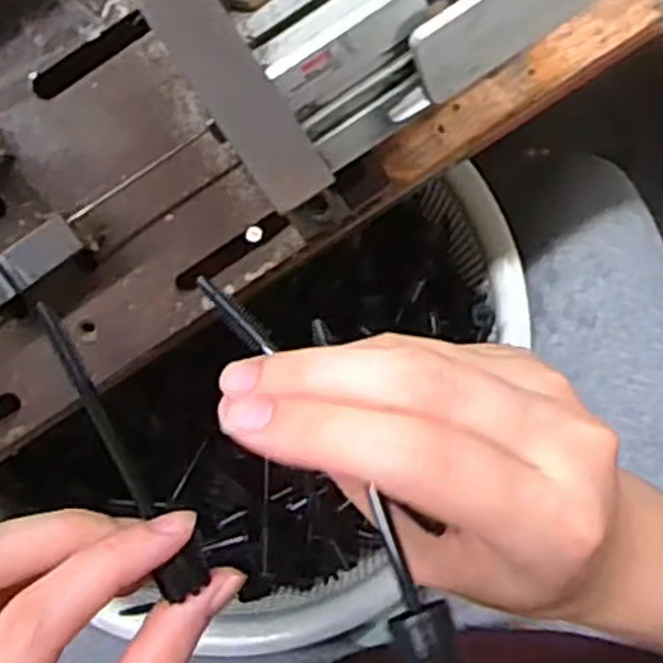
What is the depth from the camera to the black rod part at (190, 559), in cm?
23.1
